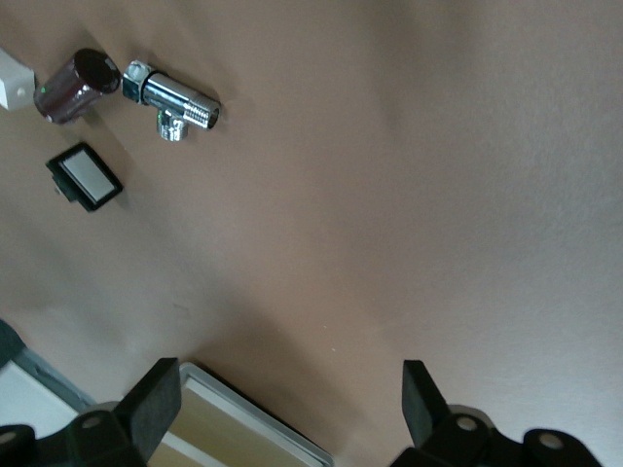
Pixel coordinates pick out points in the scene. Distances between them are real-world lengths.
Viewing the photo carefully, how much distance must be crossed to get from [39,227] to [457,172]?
1.450 ft

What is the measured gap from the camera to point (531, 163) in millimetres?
202

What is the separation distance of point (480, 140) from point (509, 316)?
143 millimetres

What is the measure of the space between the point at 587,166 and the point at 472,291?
11.2 centimetres

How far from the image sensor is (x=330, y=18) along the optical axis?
190 millimetres

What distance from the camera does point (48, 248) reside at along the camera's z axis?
446 millimetres

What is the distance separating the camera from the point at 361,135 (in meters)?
0.224

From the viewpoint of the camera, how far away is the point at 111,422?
0.340 ft

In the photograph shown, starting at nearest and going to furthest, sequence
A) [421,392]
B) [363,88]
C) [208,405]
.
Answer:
[421,392]
[363,88]
[208,405]

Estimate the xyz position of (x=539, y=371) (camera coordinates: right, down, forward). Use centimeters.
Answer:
(18.2, 10.8, 30.2)

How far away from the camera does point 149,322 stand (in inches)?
19.01

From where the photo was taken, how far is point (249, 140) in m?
0.253

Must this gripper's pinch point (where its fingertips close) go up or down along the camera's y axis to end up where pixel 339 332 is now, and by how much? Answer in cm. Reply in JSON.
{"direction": "down", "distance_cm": 2.8}

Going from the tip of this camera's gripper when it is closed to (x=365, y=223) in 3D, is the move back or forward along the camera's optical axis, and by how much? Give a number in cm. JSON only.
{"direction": "forward", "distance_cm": 10.1}

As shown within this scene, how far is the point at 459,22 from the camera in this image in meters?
0.173

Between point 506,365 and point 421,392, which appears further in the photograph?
point 506,365

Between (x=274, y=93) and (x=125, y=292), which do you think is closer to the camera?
(x=274, y=93)

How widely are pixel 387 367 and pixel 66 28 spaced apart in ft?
1.227

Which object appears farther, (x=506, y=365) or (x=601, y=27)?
(x=506, y=365)

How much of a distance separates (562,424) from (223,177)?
36.4 cm

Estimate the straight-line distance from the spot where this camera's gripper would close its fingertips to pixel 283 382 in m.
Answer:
0.325

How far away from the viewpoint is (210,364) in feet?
1.651

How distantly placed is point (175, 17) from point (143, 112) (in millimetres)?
77

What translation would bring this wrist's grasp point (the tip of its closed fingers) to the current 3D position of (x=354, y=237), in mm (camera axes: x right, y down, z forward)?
(40, -62, 113)

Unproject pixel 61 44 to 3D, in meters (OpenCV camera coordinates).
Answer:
(-0.172, -0.131, 0.254)

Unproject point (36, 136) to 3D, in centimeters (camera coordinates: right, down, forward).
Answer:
(-24.1, -8.8, 32.4)

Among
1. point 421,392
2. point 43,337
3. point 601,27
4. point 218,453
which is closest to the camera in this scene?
point 421,392
